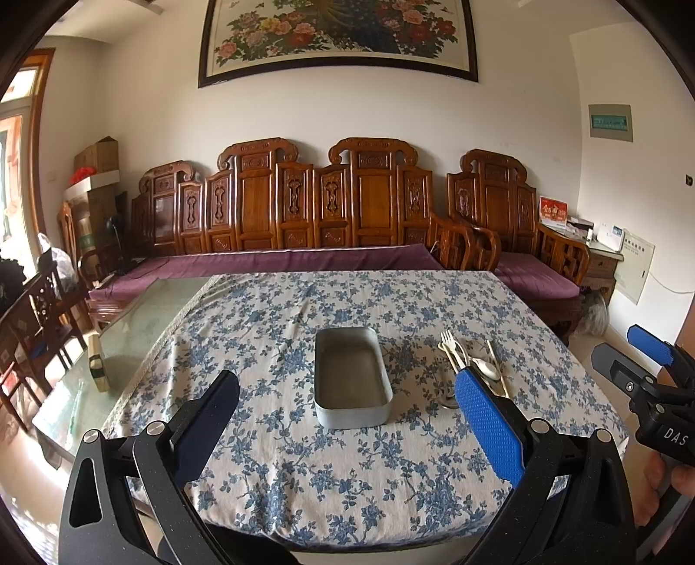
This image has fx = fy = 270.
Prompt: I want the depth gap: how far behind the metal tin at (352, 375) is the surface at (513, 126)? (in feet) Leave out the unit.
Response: 2.6

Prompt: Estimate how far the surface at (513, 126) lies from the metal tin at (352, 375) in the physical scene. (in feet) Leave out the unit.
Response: 6.2

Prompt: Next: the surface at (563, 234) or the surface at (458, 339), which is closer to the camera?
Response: surface at (458, 339)

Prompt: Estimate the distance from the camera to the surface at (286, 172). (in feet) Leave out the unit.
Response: 4.7

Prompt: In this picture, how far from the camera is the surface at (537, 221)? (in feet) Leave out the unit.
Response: 4.8

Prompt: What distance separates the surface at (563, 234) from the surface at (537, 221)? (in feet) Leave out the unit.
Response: 0.8

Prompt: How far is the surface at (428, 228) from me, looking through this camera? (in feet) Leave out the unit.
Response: 4.9

